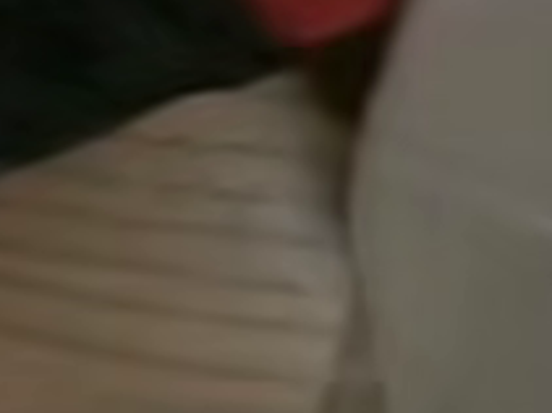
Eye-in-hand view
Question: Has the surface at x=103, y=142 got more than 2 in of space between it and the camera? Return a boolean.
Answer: True

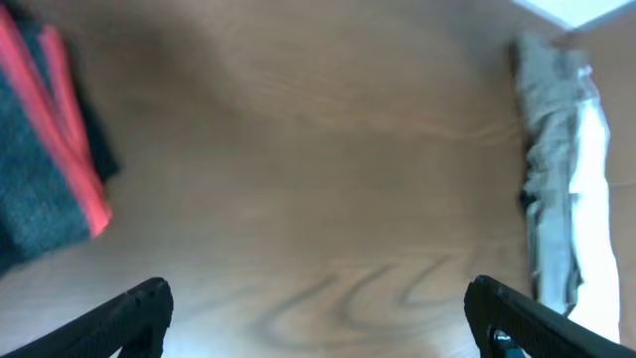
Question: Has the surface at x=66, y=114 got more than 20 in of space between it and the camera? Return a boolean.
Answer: False

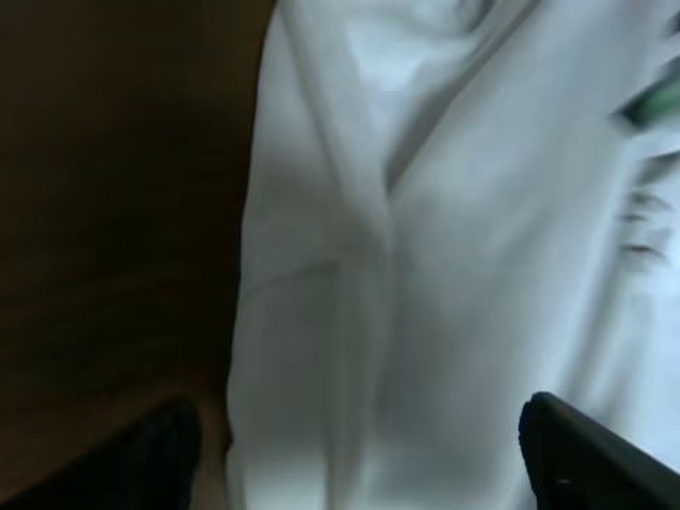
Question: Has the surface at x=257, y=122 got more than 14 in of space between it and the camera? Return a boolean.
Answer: False

